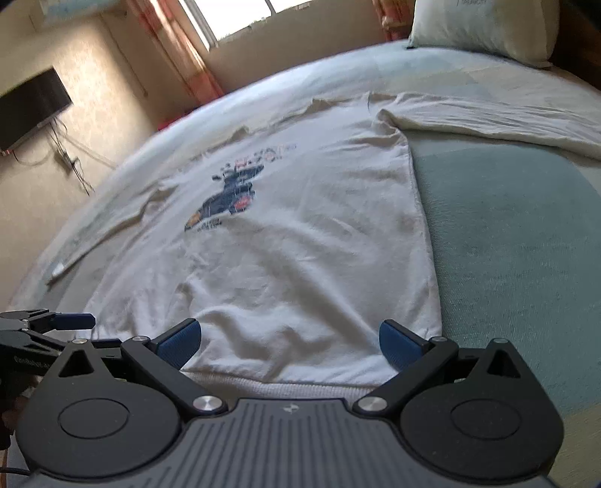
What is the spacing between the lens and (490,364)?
0.067 m

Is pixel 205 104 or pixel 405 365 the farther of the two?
pixel 205 104

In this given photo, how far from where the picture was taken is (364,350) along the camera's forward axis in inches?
5.62

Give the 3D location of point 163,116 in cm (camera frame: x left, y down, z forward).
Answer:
(137.9, -151.1, 248.5)

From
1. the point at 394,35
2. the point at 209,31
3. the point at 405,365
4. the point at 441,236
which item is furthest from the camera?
the point at 209,31

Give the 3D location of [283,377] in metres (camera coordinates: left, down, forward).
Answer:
(0.005, 0.068, 0.148)

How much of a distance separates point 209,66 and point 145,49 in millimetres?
756

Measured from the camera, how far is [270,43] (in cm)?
201.0

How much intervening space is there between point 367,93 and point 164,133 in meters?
1.353

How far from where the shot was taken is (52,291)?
0.472 meters

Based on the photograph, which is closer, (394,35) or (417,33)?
(417,33)

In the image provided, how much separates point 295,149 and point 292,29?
242.1 cm

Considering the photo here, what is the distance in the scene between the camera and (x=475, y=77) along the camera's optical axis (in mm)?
357

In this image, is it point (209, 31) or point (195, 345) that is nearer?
point (195, 345)

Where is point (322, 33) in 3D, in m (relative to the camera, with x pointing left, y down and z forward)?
(-0.260, -1.965, 1.851)

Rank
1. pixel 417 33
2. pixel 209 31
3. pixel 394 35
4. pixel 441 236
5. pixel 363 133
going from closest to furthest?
pixel 441 236
pixel 363 133
pixel 417 33
pixel 394 35
pixel 209 31

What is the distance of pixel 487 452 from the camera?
1.40 inches

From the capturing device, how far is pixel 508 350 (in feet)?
0.230

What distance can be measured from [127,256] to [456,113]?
0.496 m

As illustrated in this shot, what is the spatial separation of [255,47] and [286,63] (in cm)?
35.0

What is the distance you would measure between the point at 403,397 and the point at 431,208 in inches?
6.73

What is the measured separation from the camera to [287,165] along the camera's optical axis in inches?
13.27

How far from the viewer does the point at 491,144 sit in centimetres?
21.4
